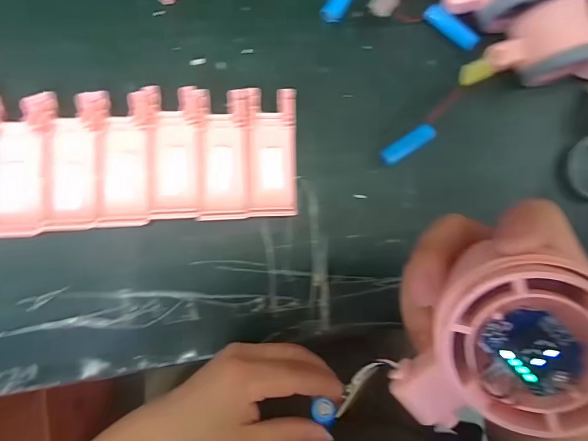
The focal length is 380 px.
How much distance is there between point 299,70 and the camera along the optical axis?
12.77 inches

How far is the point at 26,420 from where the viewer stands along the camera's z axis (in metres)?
0.598

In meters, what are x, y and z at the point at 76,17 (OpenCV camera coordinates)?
(-0.177, -0.166, 0.308)

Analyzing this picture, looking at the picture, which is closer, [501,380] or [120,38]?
[501,380]

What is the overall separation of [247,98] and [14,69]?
0.605 feet

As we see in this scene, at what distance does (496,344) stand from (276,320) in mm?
210

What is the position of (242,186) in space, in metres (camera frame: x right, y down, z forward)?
(-0.043, -0.028, 0.309)

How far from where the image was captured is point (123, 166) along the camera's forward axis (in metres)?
0.299

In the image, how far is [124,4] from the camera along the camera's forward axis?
0.311 meters

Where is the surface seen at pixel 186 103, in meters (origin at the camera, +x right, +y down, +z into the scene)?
(-0.087, -0.095, 0.305)

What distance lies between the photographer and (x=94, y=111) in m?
0.295

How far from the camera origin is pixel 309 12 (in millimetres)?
326

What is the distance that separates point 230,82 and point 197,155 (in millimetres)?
69

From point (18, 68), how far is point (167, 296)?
217mm

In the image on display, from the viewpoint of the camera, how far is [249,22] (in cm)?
32.4

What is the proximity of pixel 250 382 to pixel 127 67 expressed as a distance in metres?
0.263

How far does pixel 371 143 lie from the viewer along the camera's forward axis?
328mm

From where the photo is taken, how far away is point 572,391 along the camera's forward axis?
11.8 centimetres

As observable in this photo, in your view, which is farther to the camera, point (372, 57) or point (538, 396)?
point (372, 57)

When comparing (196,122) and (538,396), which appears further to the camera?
(196,122)

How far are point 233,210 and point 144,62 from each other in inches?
5.67
